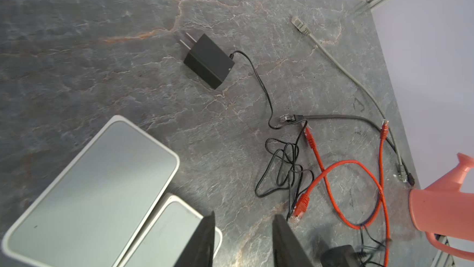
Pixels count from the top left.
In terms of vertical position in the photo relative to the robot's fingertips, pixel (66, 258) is further down.
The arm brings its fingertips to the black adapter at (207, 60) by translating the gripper 3.4 cm left, 5.3 cm up and 15.5 cm forward.
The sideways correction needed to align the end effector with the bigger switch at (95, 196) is 11.1 cm left.
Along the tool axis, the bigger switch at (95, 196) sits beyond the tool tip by 4.2 cm.
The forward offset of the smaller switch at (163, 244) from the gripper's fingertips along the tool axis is 3.6 cm.
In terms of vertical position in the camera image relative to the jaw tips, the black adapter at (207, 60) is further up.
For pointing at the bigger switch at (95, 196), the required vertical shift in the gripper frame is down.
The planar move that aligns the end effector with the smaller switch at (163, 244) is 6.5 cm left and 7.0 cm down.
